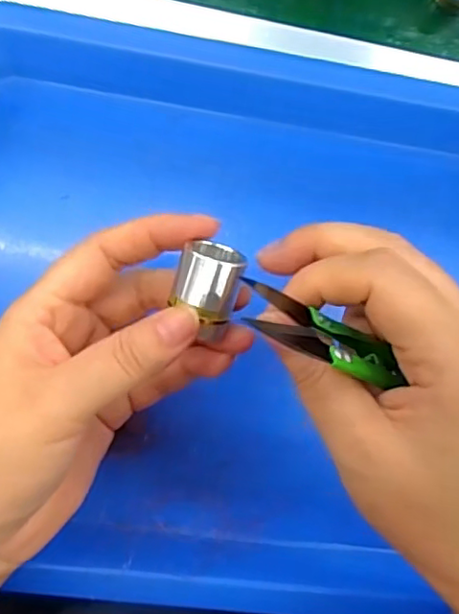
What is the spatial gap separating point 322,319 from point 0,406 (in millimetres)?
106

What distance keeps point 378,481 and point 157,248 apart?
10.7 centimetres

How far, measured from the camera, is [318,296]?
18.6cm

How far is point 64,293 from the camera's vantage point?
20.7 centimetres

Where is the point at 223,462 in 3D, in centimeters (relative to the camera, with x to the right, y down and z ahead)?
(-0.3, 7.8, 29.9)

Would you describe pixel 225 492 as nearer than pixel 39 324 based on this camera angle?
No

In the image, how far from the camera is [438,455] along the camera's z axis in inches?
6.95

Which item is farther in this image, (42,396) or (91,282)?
(91,282)

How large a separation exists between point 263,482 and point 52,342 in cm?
14.3

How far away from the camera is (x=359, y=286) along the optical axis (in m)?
0.178

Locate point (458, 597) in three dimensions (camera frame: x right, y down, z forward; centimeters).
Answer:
(7.5, 9.5, 20.2)

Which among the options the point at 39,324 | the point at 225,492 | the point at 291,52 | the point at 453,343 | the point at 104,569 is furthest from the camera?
the point at 291,52

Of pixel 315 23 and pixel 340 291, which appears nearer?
pixel 340 291

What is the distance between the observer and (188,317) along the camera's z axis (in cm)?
19.7

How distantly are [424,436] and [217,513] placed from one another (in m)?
0.145

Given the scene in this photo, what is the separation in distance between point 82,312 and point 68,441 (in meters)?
0.048

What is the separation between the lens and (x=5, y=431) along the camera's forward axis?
18.4 centimetres

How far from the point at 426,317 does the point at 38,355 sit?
0.125 meters

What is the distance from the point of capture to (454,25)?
0.341 metres

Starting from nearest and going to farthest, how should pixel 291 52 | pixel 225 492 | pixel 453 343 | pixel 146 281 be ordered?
pixel 453 343 → pixel 146 281 → pixel 225 492 → pixel 291 52

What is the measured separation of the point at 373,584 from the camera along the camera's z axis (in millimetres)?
284

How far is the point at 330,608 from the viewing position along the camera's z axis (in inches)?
11.35

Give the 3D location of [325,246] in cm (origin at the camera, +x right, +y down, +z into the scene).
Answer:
(3.2, -2.0, 19.7)
